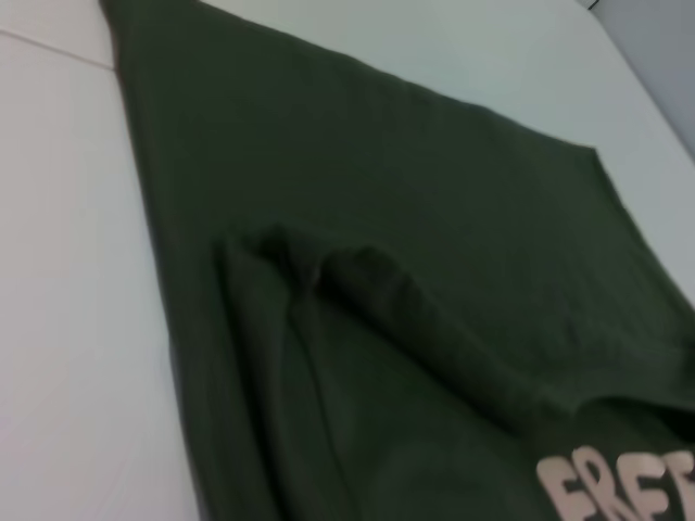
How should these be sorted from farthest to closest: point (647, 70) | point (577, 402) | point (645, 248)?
point (647, 70)
point (645, 248)
point (577, 402)

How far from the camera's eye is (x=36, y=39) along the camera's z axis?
0.303m

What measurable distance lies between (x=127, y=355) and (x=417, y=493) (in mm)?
131

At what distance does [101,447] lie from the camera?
214 millimetres

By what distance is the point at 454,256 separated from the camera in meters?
0.414

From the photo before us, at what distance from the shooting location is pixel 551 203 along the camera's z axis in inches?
21.92

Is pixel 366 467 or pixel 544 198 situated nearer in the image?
pixel 366 467

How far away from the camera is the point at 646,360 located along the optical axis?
19.18 inches

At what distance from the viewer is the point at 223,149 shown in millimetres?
335

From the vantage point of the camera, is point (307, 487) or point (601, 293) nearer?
point (307, 487)

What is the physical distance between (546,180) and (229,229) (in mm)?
365

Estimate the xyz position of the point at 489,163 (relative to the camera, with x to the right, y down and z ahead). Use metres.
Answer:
(0.118, -0.081, 0.528)

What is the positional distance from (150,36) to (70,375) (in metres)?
0.206

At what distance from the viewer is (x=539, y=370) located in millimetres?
391

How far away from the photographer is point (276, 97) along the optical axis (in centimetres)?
39.3

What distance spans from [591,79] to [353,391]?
0.728m

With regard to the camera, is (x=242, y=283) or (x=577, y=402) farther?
(x=577, y=402)

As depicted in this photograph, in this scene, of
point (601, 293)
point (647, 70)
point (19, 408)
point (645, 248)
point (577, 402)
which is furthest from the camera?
point (647, 70)

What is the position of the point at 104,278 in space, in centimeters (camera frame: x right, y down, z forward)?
(-8.9, 0.5, 25.2)

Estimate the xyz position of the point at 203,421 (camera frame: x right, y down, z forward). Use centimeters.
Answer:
(-4.9, 5.6, 23.9)

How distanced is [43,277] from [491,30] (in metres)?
0.621

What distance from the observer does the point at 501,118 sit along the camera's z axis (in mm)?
598

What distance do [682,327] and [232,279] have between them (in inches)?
17.03
